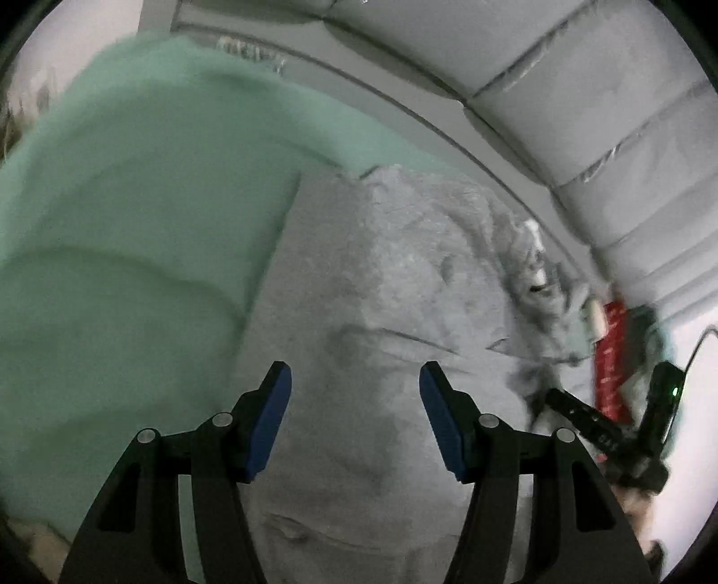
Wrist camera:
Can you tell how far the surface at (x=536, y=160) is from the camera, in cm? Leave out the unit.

23.1

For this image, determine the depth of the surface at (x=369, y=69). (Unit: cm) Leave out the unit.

19.2

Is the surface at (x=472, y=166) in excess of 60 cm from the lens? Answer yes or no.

no

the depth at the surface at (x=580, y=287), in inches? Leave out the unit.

9.6

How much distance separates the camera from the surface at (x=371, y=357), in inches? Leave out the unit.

6.3

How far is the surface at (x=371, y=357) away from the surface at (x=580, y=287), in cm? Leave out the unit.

27.7

